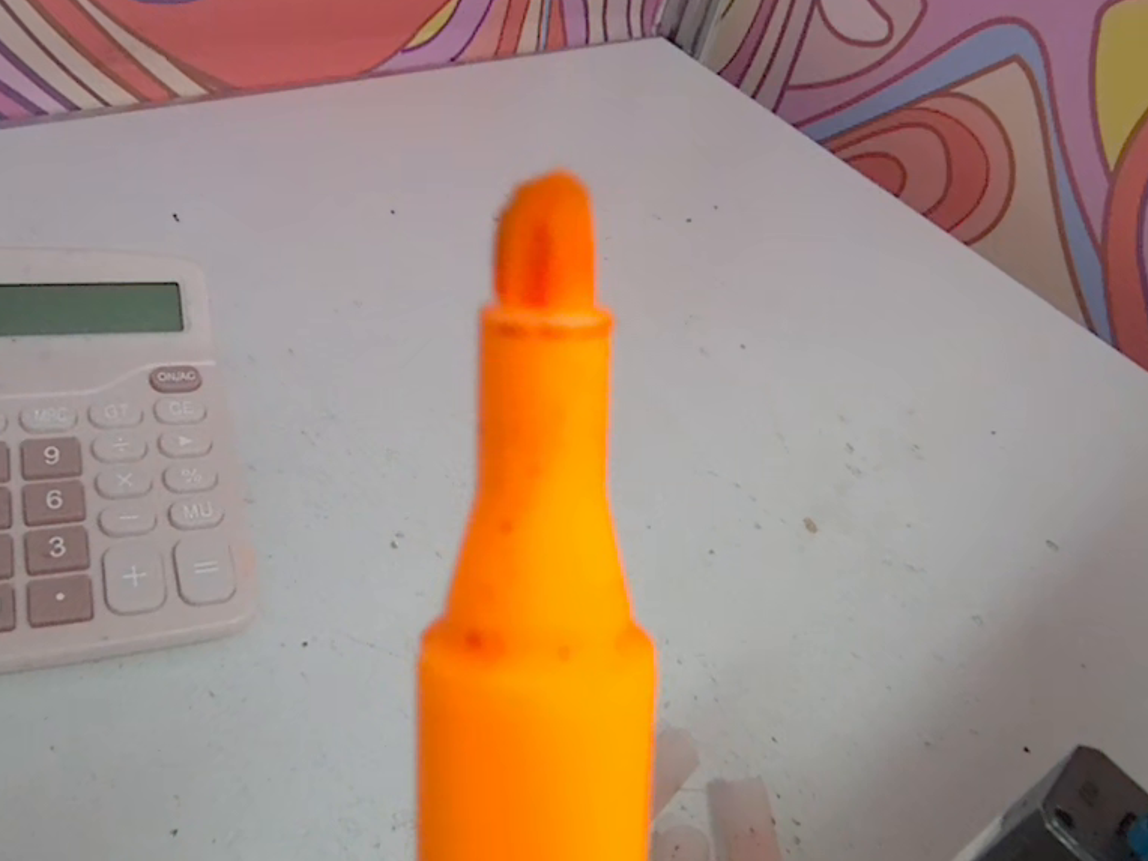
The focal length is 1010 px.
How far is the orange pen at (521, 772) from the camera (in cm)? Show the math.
Physical size ≈ 1.5 cm
Opposite edges: (420, 771), (649, 774)
Size in the image = √((649 - 420)² + (774 - 771)²) = 229 px
Depth = focal length · physical size / size in the image = 1010 · 1.5 / 229 = 6.6 cm
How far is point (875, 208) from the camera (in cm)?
67.4
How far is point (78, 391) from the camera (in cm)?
35.3
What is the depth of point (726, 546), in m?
0.418
